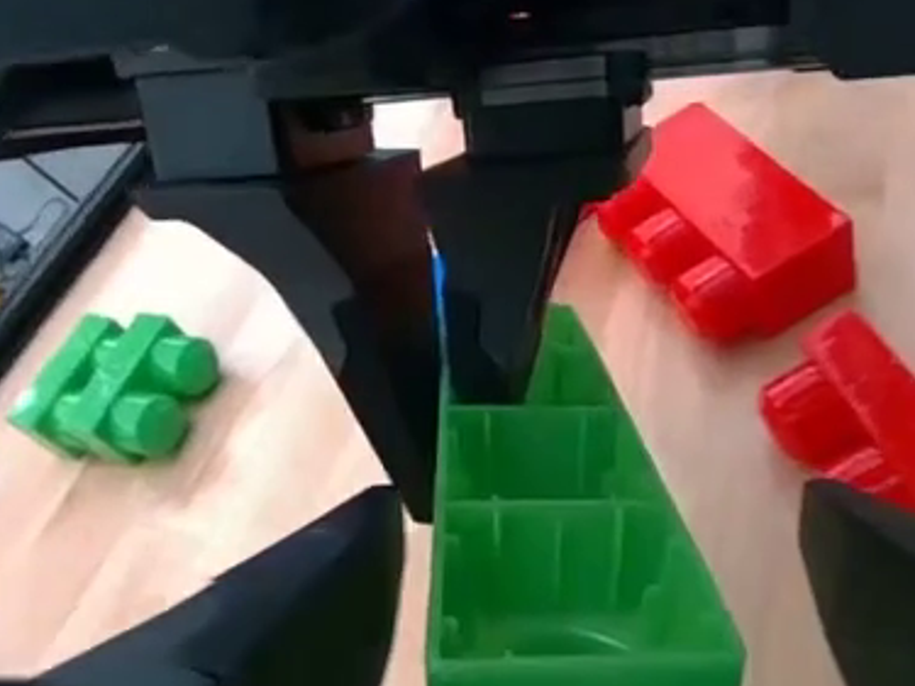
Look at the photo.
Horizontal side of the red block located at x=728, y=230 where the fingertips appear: left
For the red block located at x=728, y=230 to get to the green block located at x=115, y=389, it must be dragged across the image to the left.
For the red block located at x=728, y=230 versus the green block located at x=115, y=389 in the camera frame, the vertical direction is up.
